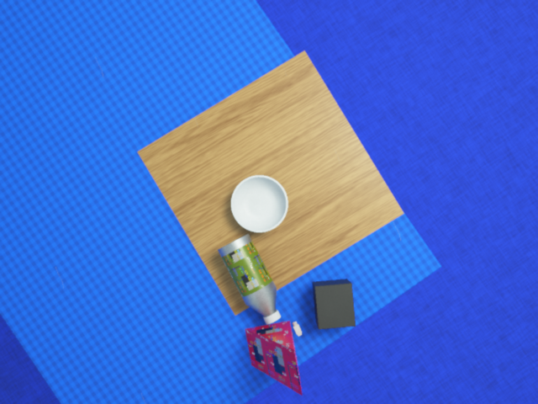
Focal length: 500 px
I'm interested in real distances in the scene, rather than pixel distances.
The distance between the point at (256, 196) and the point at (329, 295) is 229 millimeters.
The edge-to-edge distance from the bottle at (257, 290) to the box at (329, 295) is 65 millimeters.
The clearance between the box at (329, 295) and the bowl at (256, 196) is 126 millimeters.
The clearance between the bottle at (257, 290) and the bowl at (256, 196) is 6 millimeters.
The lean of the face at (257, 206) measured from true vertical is 90 deg.
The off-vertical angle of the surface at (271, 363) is 24 deg.
